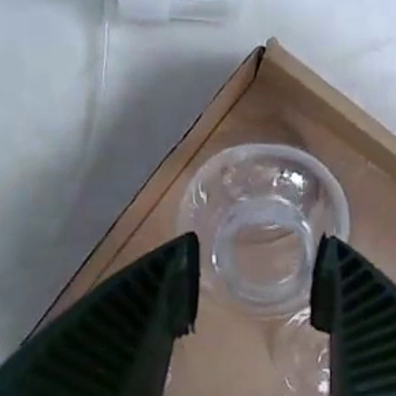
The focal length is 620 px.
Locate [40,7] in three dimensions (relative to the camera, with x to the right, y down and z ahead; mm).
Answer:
(-57, -69, 229)

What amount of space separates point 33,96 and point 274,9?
0.094 metres

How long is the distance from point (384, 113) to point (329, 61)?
0.028 metres

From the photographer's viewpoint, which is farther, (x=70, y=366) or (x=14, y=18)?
(x=14, y=18)

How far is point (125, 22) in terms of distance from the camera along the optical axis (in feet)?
0.744

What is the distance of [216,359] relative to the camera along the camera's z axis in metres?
0.233

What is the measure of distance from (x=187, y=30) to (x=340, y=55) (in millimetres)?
57

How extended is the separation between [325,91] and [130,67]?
0.275 feet

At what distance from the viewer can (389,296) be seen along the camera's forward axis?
4.49 inches

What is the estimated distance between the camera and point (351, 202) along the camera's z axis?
0.735 ft

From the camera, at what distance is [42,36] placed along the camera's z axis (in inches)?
9.05

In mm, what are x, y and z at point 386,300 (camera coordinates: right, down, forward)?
(35, 19, 113)

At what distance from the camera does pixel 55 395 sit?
9.2cm

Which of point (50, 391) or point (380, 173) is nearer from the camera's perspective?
point (50, 391)

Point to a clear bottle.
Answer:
(263, 222)

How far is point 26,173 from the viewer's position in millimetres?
233

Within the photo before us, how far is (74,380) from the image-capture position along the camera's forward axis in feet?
0.315

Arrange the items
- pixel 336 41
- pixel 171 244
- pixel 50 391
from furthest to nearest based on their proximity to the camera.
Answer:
pixel 336 41 > pixel 171 244 > pixel 50 391
